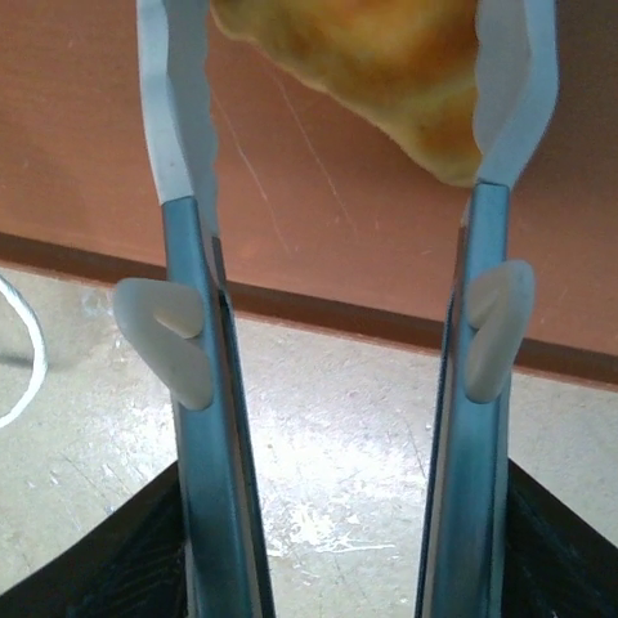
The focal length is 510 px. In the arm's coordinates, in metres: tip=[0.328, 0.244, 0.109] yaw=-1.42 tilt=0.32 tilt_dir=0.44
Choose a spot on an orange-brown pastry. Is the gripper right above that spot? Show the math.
Orange-brown pastry: pixel (424, 58)
Going straight down, the gripper lands at: (367, 345)
Offset right in the picture ≈ 0.018 m
Offset up in the picture ≈ 0.090 m
Picture right, in the arm's axes = (cos(yaw), sin(yaw)) = (cos(-1.42), sin(-1.42)) = (0.150, -0.989)
Picture up, in the arm's axes = (-sin(yaw), cos(yaw)) = (0.989, 0.150)
Move = offset right * picture right + offset up * picture up = 0.018 * (0.150, -0.989) + 0.090 * (0.989, 0.150) = (0.092, -0.004) m
Goal = tip + move = (0.328, 0.244) + (0.092, -0.004) = (0.420, 0.240) m
Distance to move = sqrt(0.092^2 + (-0.004)^2) = 0.092 m
Lined up (within 0.02 m)? 0.092 >= 0.02, so no
